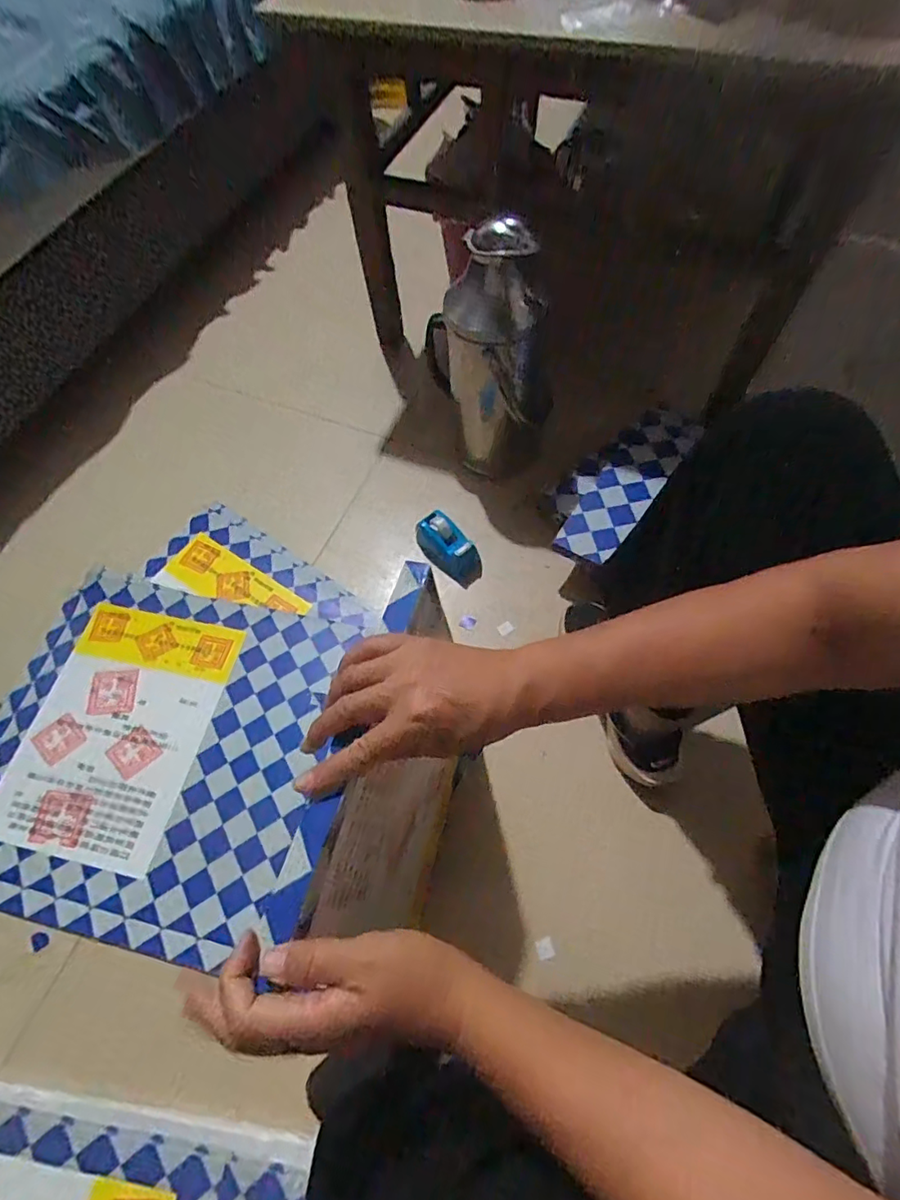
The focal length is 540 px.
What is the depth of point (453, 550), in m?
0.86
